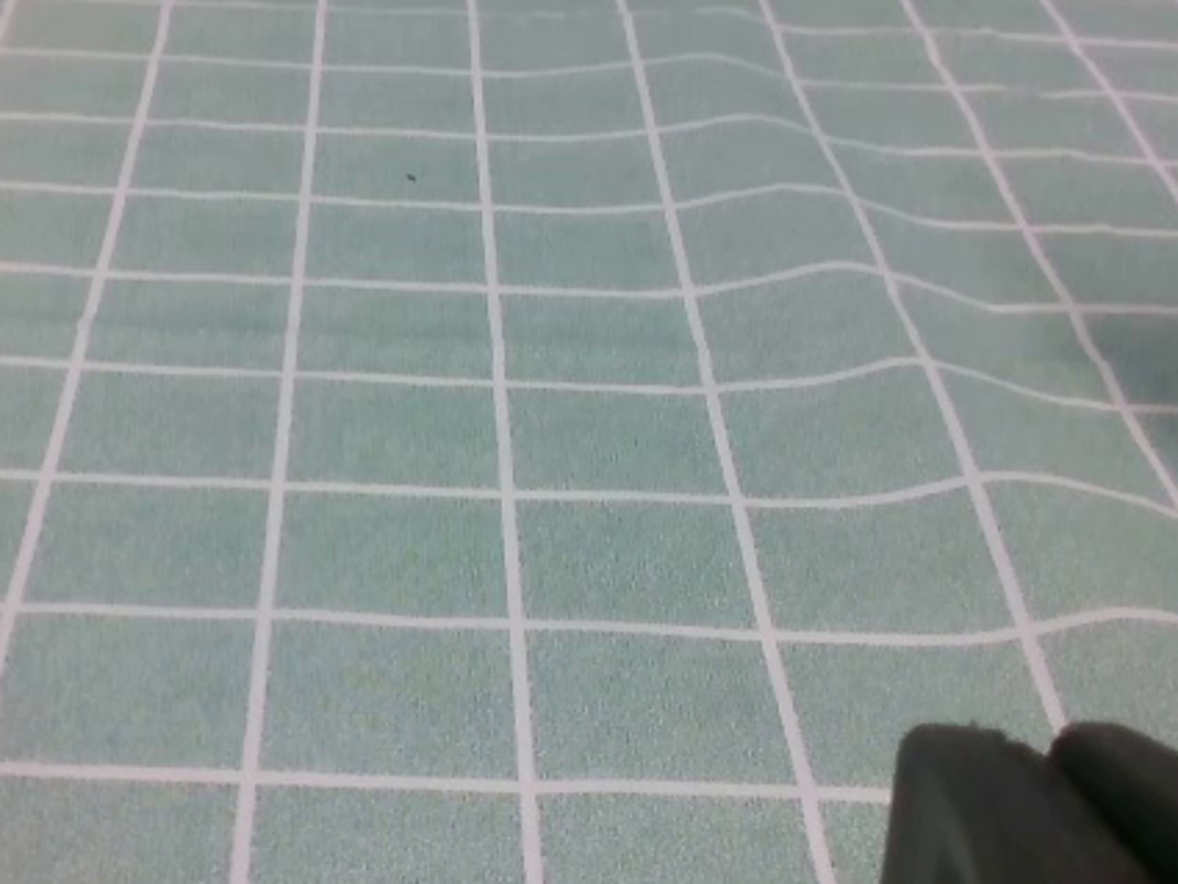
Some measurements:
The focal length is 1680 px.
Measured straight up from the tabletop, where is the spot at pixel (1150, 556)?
roughly 0.0 centimetres

